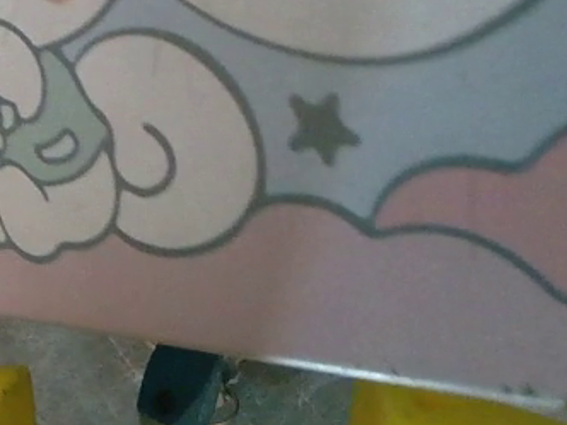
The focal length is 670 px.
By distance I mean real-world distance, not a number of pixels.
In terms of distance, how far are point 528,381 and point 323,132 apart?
2.6cm

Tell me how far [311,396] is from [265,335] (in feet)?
0.315

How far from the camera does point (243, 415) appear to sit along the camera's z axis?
0.556 ft

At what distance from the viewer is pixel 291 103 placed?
0.058 m

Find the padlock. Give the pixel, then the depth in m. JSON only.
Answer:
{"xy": [181, 401], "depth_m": 0.121}

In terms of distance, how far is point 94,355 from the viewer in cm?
18.7

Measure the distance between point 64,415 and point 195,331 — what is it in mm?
153

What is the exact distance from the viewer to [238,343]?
0.069m

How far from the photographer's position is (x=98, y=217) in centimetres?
7.0

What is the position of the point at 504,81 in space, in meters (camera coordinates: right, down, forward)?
(0.016, -0.010, 0.052)

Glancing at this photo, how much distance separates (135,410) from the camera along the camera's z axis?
7.37 inches

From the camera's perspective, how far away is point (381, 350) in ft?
0.208

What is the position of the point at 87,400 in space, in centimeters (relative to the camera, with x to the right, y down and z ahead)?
(-5.7, 5.5, 19.5)

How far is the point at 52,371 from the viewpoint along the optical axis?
19.9 cm
